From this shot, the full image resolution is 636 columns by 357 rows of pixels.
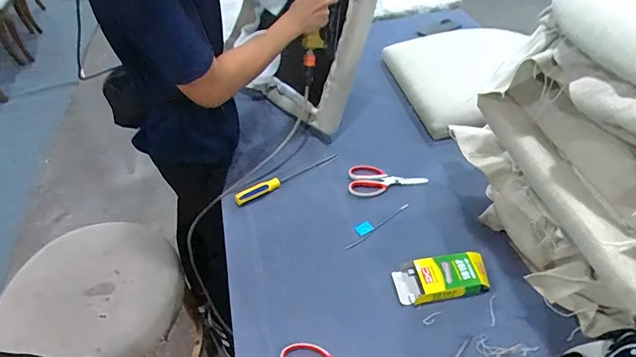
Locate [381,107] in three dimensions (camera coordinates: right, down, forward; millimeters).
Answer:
(184, -205, 1241)

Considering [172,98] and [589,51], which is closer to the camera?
[589,51]

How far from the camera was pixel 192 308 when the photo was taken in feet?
4.91

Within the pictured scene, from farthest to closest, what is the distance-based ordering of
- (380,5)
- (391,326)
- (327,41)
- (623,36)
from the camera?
(380,5), (327,41), (391,326), (623,36)

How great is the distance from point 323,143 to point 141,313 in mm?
636

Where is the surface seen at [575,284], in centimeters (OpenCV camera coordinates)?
(41.8, 17.2, 69.5)

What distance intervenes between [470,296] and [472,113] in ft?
1.66

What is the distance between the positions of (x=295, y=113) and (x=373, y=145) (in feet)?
0.90

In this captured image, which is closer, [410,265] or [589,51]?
[589,51]

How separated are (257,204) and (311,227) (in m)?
0.14

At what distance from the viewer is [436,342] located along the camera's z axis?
0.76 m

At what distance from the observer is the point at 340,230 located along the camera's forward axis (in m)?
0.95

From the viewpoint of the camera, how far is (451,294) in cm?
80.2

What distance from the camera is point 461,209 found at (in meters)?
0.97

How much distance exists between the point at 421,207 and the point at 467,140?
7.08 inches

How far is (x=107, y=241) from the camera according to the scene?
3.870ft

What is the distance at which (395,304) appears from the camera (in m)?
0.83

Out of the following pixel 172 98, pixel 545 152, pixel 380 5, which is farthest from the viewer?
pixel 380 5

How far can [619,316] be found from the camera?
2.459 feet

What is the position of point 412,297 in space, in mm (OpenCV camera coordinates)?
(182, 229, 822)

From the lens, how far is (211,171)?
1.14 meters

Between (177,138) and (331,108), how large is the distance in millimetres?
394

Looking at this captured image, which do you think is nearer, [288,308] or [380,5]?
[288,308]
